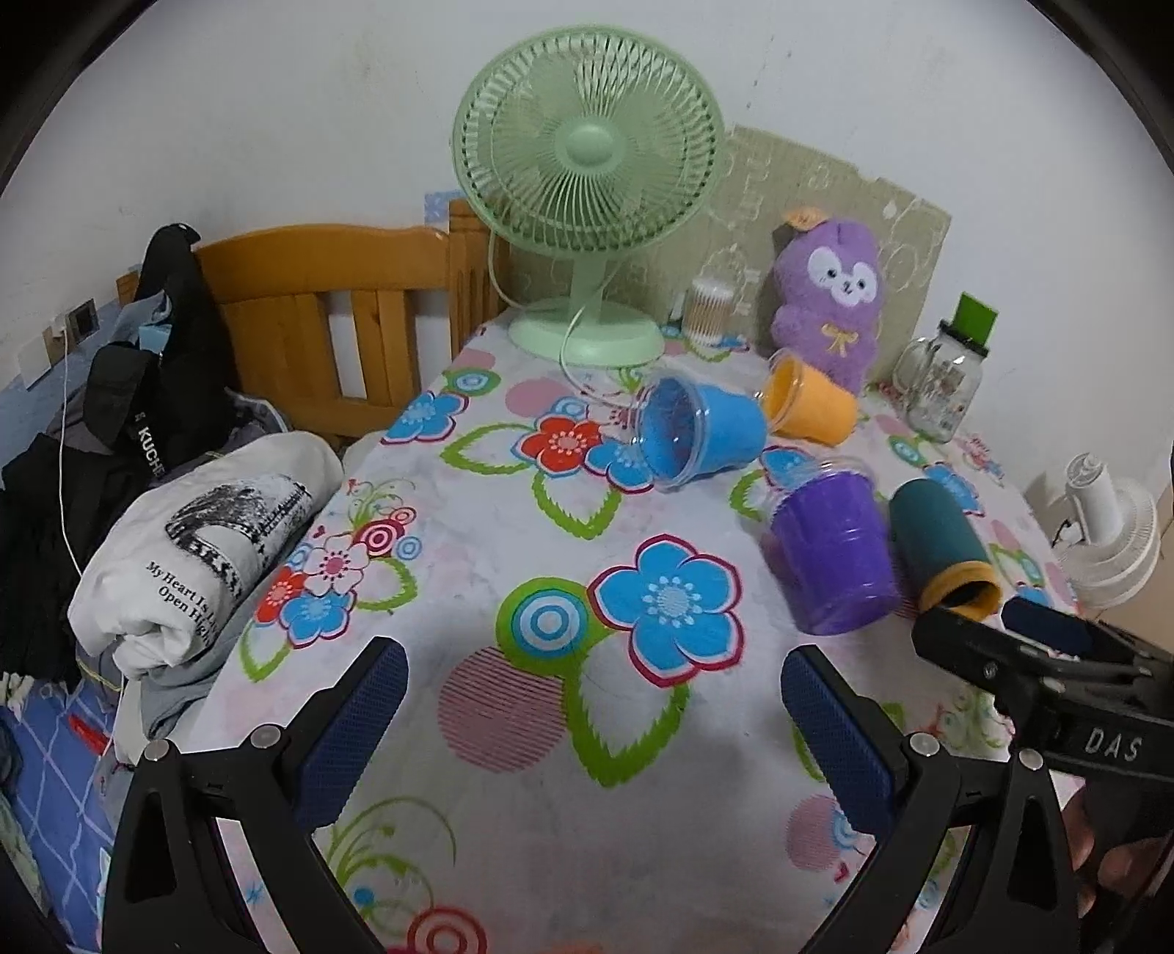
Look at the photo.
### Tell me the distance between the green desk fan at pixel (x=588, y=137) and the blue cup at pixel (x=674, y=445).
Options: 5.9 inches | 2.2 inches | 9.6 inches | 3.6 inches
9.6 inches

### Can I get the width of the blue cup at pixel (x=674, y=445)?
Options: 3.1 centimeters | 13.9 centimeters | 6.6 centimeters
6.6 centimeters

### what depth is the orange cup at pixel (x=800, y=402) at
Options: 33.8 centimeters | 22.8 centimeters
33.8 centimeters

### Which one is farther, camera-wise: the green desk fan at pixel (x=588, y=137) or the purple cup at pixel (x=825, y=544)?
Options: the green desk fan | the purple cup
the green desk fan

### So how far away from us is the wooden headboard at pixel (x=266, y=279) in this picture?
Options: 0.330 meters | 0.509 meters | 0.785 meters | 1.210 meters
0.509 meters

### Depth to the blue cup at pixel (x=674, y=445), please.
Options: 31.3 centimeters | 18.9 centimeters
31.3 centimeters

